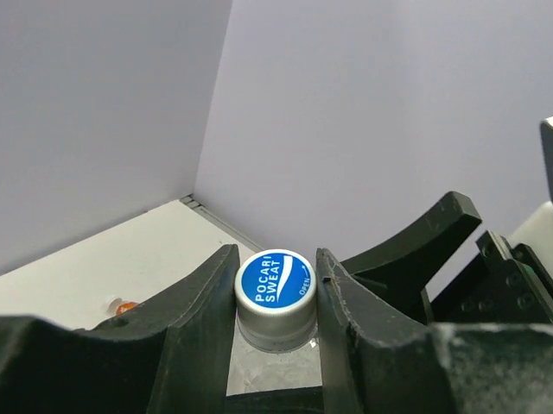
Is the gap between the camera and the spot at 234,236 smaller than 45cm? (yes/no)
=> No.
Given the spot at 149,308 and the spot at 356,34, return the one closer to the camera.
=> spot at 149,308
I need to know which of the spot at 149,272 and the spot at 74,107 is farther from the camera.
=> spot at 149,272
